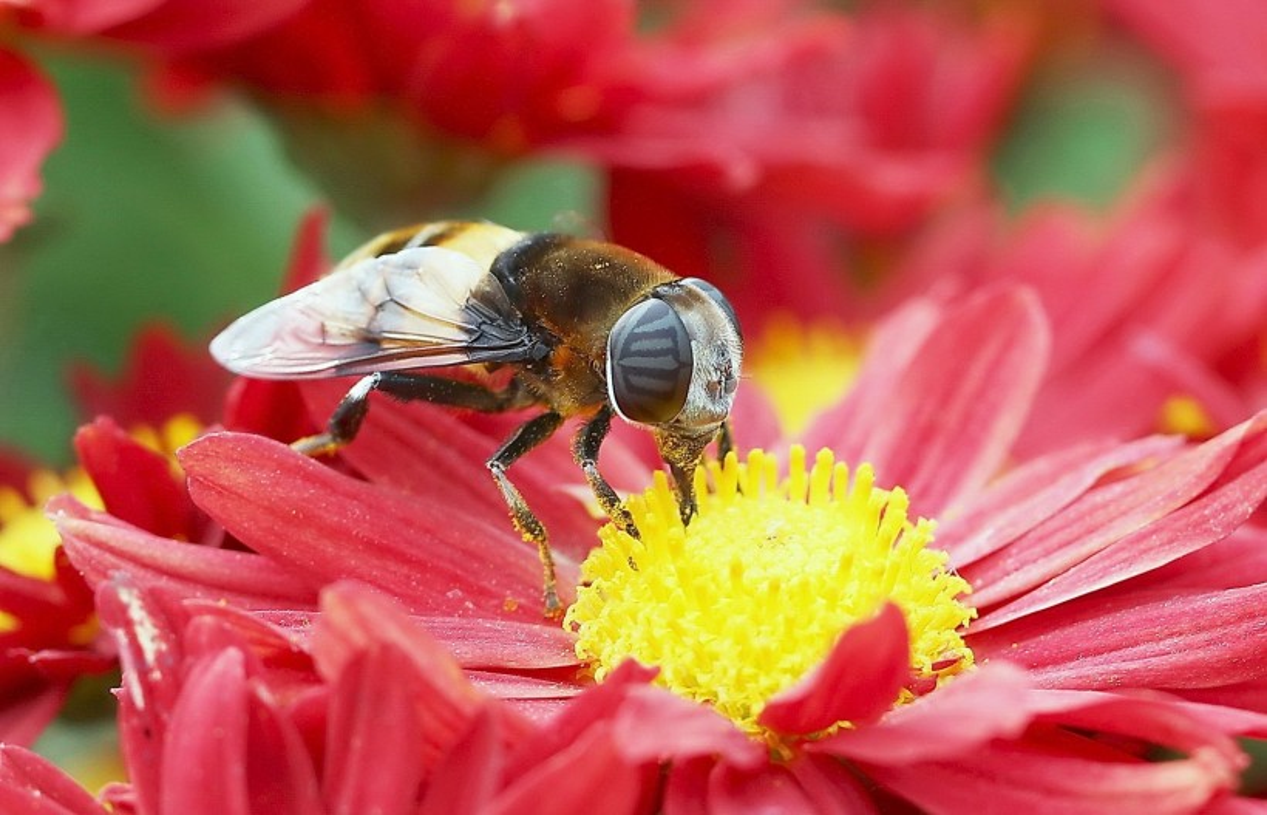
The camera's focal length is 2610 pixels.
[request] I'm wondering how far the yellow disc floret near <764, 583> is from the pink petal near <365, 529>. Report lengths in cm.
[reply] 0.9 centimeters
